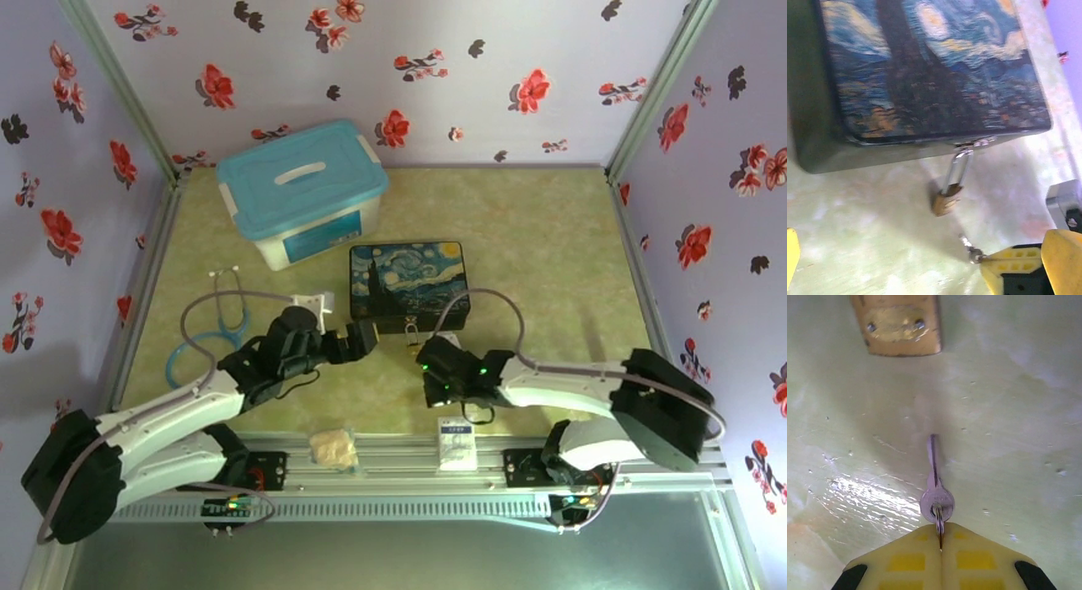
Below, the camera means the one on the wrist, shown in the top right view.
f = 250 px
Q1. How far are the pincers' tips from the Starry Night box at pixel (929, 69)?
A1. Around 10.6 cm

